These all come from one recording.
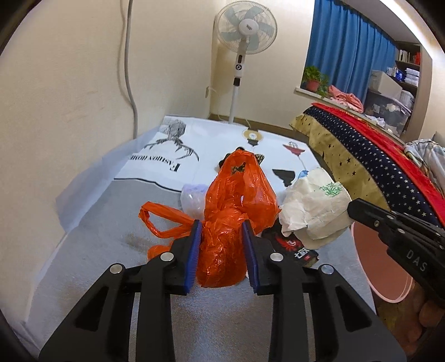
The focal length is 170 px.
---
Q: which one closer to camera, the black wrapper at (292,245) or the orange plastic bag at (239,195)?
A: orange plastic bag
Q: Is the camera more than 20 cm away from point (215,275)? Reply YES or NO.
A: NO
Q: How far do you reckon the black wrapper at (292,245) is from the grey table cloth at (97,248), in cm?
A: 27.2
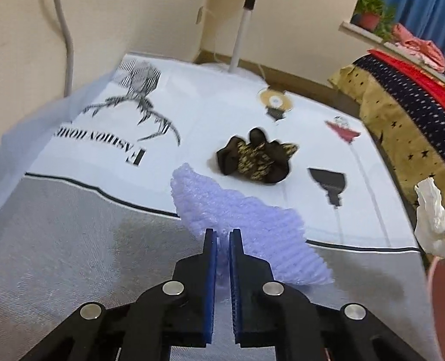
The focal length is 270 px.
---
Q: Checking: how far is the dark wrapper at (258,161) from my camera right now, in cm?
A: 28.7
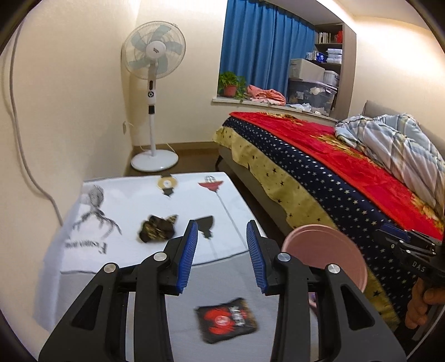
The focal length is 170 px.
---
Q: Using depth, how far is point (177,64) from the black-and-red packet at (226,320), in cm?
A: 133.6
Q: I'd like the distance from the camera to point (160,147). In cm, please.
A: 150.4
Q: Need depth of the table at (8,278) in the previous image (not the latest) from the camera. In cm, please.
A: 15.1
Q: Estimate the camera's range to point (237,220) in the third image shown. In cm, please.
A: 40.7
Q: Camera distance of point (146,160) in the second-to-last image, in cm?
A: 28.6
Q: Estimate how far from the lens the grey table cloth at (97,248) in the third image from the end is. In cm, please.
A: 17.4
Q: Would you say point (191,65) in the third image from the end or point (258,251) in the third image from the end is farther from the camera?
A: point (191,65) in the third image from the end
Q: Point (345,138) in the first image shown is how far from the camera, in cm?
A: 58.2
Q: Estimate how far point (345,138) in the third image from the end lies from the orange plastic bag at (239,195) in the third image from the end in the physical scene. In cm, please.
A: 70.2
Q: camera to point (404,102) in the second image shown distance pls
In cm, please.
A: 62.2
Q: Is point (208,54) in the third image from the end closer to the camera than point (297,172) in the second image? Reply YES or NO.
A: NO
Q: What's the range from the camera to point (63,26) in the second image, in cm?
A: 22.2
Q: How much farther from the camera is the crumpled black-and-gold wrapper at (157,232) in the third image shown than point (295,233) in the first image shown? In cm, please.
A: 14.8
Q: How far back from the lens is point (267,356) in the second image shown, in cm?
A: 16.4
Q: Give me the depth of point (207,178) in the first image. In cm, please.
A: 33.4
